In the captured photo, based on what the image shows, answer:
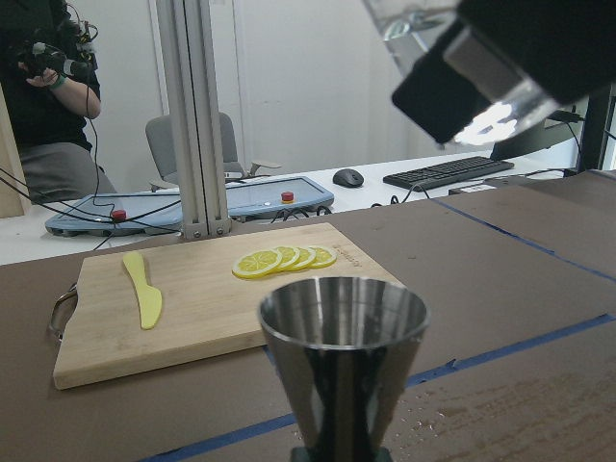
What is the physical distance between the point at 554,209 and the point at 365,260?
40.5 centimetres

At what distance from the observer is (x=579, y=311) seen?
17.64 inches

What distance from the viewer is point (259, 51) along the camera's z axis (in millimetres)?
2449

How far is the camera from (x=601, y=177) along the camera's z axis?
920 mm

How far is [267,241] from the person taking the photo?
59.4 cm

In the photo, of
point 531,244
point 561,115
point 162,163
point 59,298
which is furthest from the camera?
point 162,163

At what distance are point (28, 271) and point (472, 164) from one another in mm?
1240

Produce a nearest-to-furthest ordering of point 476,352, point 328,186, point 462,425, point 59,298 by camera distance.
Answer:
point 462,425 < point 476,352 < point 59,298 < point 328,186

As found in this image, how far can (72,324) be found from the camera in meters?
0.41

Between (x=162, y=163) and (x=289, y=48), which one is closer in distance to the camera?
(x=162, y=163)

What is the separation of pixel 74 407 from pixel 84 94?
4.301ft

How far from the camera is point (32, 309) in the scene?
1.556ft

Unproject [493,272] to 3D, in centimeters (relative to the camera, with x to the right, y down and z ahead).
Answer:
(21.9, 4.7, 53.2)

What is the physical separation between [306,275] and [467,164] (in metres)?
1.08

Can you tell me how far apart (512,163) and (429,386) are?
1.25m

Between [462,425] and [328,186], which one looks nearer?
[462,425]

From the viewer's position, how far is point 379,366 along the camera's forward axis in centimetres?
11.5

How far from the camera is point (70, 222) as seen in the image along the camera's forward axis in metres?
0.96

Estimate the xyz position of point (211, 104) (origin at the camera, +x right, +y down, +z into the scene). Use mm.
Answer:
(-127, -169, 585)

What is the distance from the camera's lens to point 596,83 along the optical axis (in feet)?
0.25

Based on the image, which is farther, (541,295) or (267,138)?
(267,138)

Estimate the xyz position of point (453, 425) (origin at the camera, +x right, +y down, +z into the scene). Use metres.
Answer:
(0.102, 0.135, 0.313)

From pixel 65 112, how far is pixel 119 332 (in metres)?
1.29
